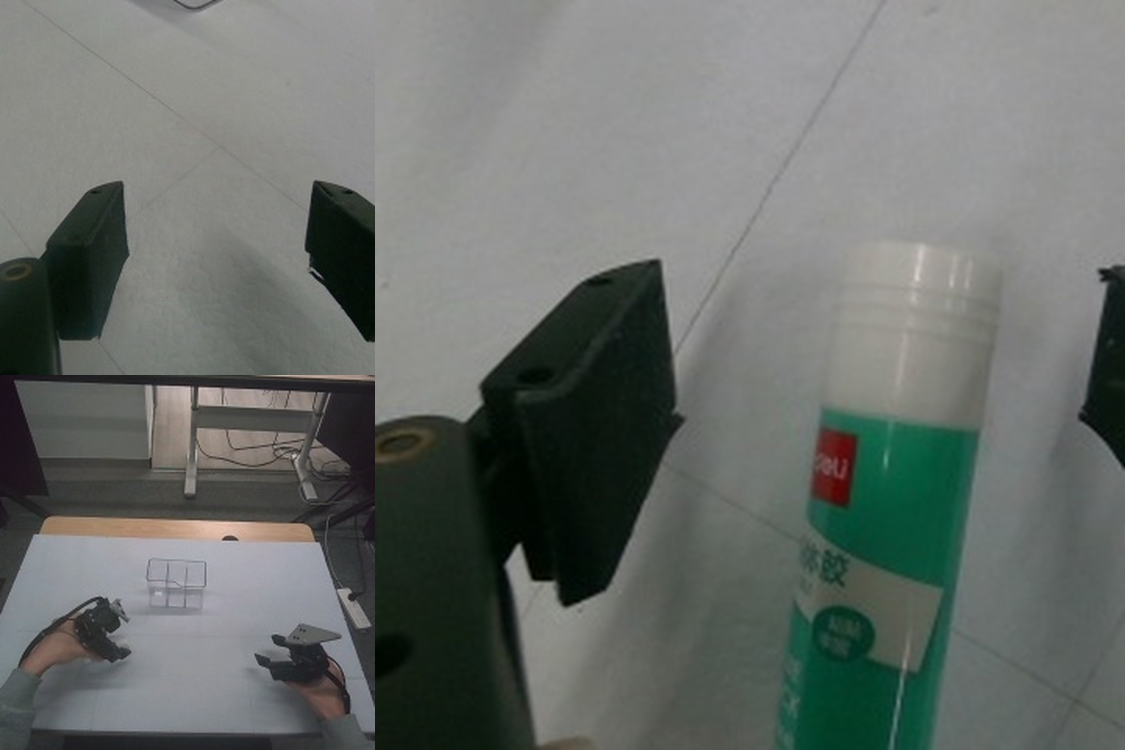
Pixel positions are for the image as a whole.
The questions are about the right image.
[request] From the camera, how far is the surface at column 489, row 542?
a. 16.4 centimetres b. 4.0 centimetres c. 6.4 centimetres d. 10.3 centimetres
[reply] c
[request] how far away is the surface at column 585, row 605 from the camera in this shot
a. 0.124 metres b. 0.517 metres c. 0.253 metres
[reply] a
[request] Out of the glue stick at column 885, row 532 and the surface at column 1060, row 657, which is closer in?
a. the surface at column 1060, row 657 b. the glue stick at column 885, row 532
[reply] b
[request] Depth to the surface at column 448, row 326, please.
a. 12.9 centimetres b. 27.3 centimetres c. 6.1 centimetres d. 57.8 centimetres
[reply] a
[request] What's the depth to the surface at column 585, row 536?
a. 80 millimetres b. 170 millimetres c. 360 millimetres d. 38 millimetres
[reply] a
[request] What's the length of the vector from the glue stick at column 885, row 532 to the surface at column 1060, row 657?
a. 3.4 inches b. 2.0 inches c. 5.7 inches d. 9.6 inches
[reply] b
